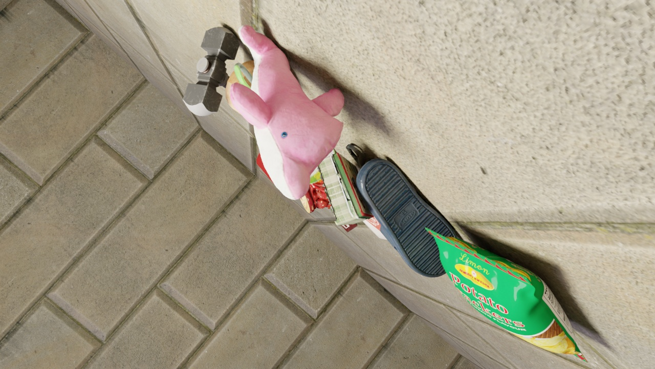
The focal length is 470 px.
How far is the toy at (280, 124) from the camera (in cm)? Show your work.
Edge pixels: (242, 26), (296, 199)
True span: about 24.7 cm
Span in the image = sqrt((296 - 242)^2 + (199 - 26)^2) = 181 px
Distance = focal length * true span / span in the image = 470 * 24.7 / 181 = 64.1 cm
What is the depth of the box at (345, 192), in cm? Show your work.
Edge pixels: (332, 150), (357, 223)
True span: about 13.8 cm
Span in the image = sqrt((357 - 332)^2 + (223 - 150)^2) = 77 px
Distance = focal length * true span / span in the image = 470 * 13.8 / 77 = 84.2 cm
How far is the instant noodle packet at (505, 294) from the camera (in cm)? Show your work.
Edge pixels: (426, 227), (585, 361)
True span: about 32.6 cm
Span in the image = sqrt((585 - 426)^2 + (361 - 227)^2) = 208 px
Distance = focal length * true span / span in the image = 470 * 32.6 / 208 = 73.7 cm
